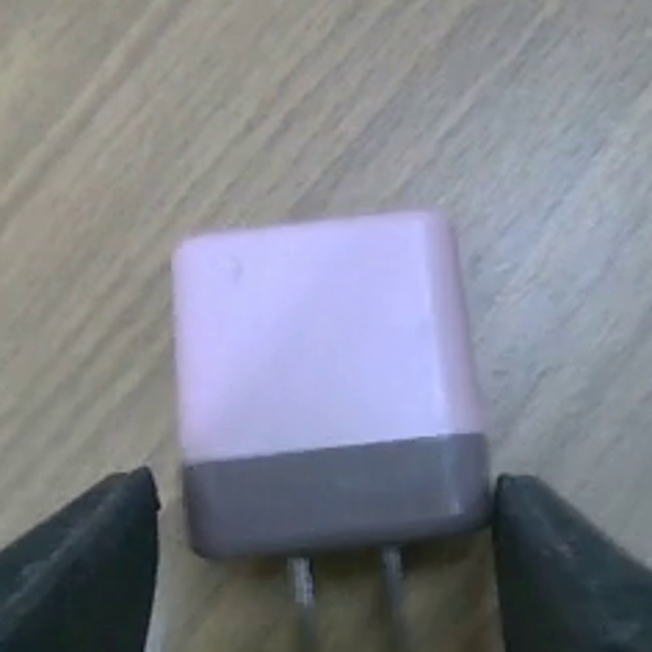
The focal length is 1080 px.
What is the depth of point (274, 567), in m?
0.17
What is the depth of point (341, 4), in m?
0.18
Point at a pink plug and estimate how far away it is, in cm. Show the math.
Position in the image: (324, 371)
Edges: (309, 225), (344, 549)
Size in the image = √((344 − 309)² + (549 − 225)²) = 326 px
True size ≈ 4.4 cm
Distance from the camera = focal length × true size / size in the image = 1080 × 4.4 / 326 = 14.6 cm
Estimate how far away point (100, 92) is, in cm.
17.7
